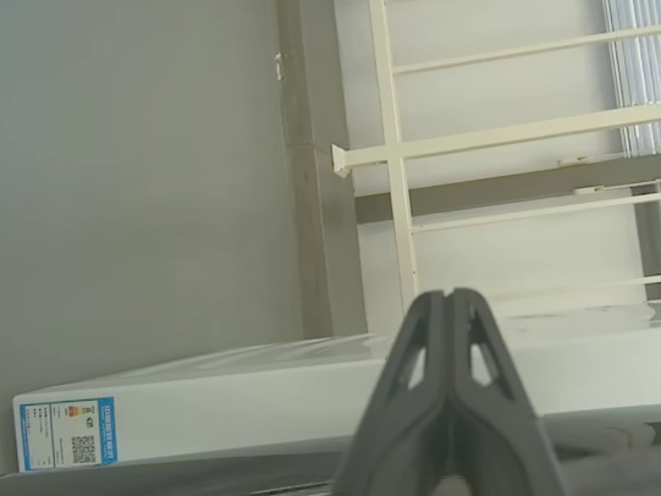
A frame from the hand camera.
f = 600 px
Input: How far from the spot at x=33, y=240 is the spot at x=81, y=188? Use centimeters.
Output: 9.1 cm
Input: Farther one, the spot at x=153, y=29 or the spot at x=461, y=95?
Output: the spot at x=461, y=95
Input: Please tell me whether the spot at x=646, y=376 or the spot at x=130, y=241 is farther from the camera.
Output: the spot at x=130, y=241
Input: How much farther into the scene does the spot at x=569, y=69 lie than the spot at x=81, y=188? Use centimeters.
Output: 39.6 cm
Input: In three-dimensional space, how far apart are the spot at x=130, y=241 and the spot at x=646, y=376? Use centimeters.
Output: 64.8 cm
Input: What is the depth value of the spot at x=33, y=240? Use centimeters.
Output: 71.9 cm
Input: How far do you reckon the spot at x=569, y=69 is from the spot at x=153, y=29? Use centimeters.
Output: 79.9 cm
